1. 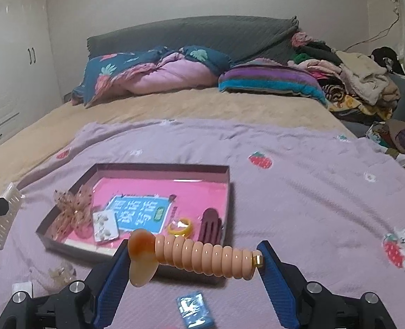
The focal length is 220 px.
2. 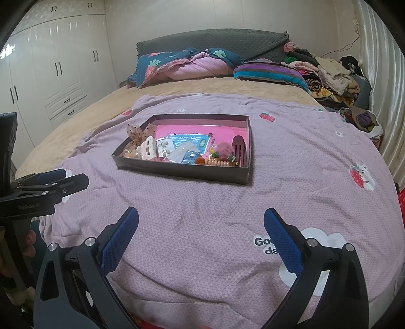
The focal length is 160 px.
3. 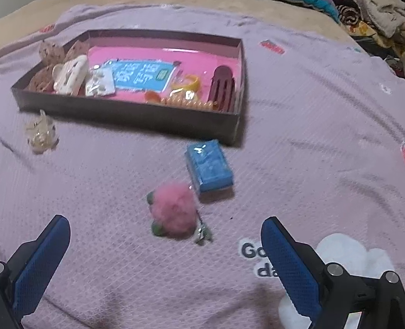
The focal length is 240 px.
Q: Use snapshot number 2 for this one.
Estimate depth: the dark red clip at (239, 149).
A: ~32.4 cm.
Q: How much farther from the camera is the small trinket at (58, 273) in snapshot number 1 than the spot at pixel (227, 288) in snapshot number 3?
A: 6.9 cm.
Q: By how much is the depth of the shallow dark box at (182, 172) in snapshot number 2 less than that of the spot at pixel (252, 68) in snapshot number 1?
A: 85.6 cm.
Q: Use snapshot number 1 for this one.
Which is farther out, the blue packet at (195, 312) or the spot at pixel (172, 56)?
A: The spot at pixel (172, 56).
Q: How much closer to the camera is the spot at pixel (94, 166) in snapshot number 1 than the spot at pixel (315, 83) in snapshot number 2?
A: 63.9 cm.
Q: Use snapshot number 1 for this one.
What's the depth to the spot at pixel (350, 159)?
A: ~47.6 cm.
